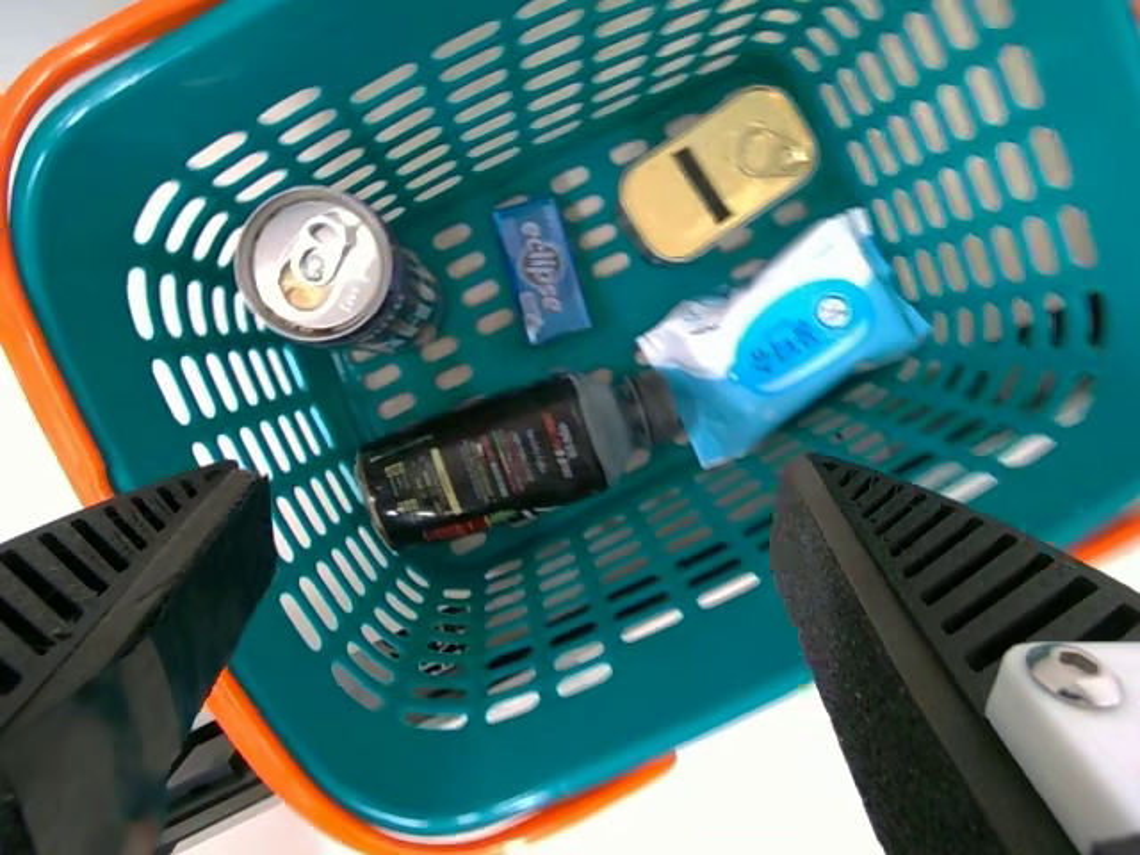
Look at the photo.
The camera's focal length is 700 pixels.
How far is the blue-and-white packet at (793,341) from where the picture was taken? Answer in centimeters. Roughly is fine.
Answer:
35
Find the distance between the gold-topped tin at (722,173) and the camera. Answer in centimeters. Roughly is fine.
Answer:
35
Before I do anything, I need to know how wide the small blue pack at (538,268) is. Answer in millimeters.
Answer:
35
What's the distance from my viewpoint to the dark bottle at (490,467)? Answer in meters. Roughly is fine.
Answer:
0.34
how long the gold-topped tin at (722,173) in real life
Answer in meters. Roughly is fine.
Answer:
0.10
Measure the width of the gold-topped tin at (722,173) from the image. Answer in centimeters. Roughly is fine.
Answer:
6
